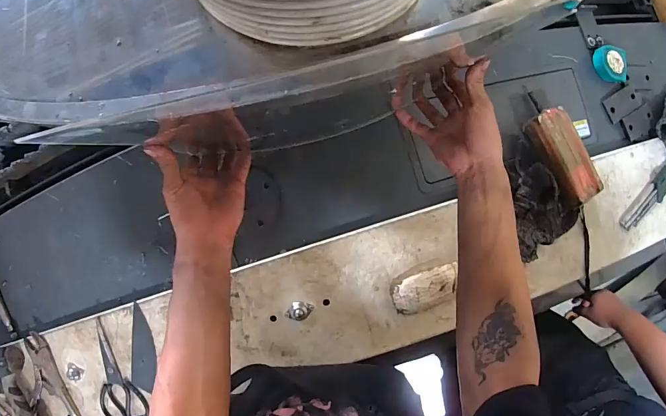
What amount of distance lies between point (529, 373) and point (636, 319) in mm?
458

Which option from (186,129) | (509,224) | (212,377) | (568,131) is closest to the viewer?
(212,377)

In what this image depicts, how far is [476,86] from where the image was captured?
16.41 inches

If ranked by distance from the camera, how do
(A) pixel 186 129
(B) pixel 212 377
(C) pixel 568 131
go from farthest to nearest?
(C) pixel 568 131 → (A) pixel 186 129 → (B) pixel 212 377

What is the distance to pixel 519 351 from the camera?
0.366 m

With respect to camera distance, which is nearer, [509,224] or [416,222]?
[509,224]

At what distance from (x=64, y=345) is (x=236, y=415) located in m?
0.402

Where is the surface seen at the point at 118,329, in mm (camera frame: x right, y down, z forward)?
(-378, 208, 628)

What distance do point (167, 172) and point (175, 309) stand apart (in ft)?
0.449

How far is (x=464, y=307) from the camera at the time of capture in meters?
0.407

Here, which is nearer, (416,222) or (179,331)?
(179,331)

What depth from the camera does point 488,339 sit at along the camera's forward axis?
0.378 metres

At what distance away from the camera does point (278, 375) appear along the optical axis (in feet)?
1.875

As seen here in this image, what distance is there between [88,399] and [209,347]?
19.90 inches

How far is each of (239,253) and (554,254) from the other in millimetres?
555

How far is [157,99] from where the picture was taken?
223mm

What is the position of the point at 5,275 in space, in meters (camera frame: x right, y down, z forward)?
(-0.670, 0.118, 0.634)

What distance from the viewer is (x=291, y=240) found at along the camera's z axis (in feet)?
2.168

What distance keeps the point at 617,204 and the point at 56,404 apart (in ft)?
3.952

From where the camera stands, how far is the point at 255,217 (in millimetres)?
650

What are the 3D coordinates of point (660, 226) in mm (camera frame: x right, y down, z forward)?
(726, 14, 691)

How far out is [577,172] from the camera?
60.2cm
